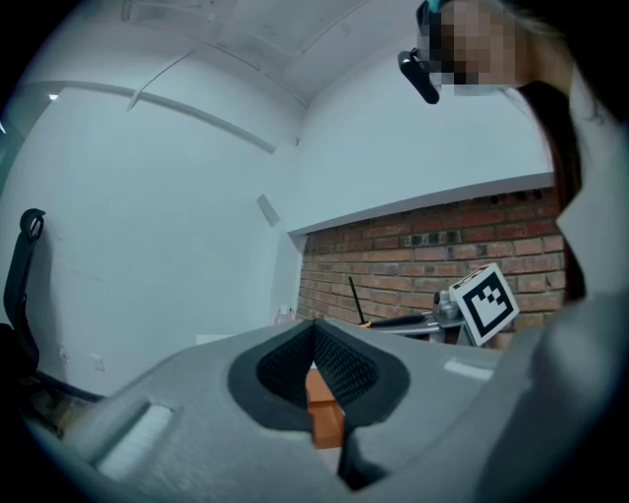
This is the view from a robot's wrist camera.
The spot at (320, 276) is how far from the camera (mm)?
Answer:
893 mm
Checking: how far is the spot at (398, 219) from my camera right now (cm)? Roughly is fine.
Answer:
60 cm
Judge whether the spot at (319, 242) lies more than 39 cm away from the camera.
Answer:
Yes
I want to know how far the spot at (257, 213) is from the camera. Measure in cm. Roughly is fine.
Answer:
102 cm
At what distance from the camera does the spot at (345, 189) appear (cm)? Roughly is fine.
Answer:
67 cm
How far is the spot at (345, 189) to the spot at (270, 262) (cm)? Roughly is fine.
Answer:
66 cm
